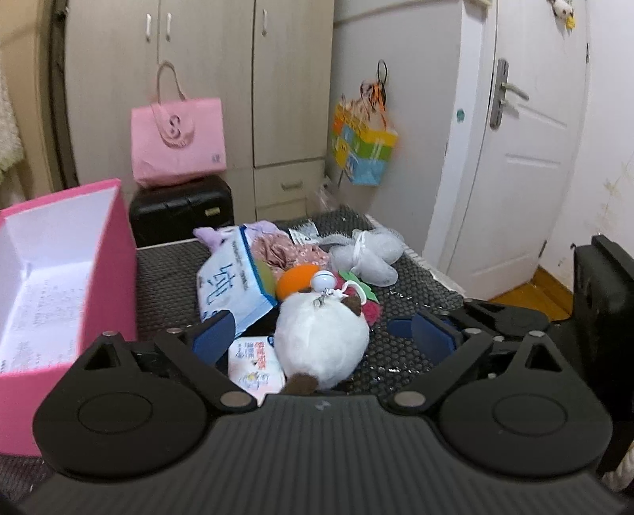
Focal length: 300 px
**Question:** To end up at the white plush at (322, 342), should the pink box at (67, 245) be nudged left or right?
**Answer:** right

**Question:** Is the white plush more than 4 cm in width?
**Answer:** Yes.

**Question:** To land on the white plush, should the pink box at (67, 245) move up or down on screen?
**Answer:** down

